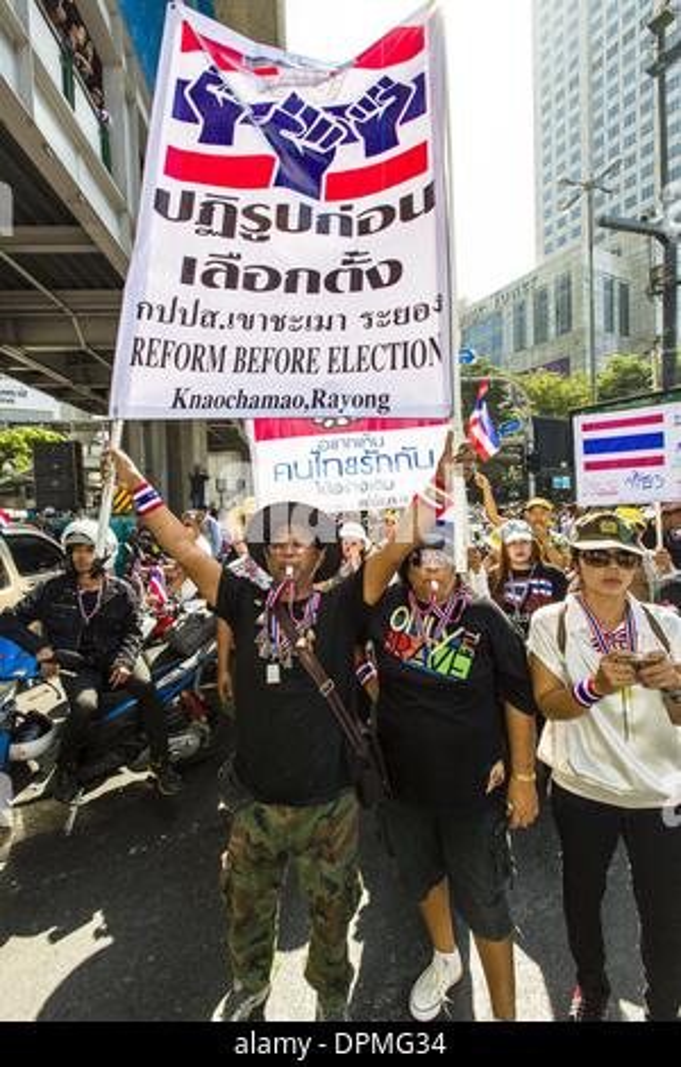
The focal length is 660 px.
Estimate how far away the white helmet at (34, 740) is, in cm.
396.5
